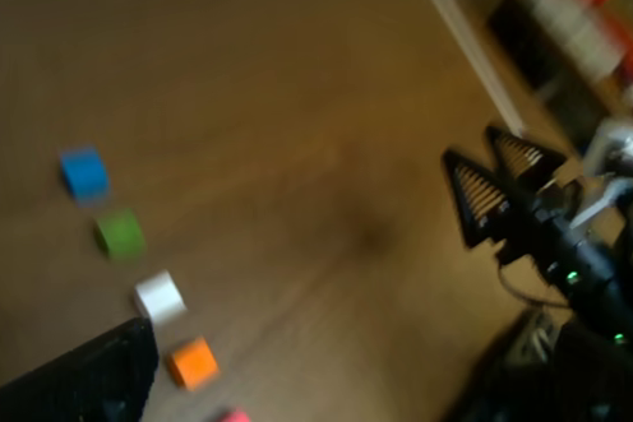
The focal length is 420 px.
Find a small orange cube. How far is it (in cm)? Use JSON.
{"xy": [193, 363], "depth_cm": 32.5}
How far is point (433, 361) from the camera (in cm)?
45.0
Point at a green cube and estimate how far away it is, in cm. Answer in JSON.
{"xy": [121, 241], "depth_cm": 34.2}
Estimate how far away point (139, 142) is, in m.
0.393
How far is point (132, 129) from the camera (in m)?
0.395
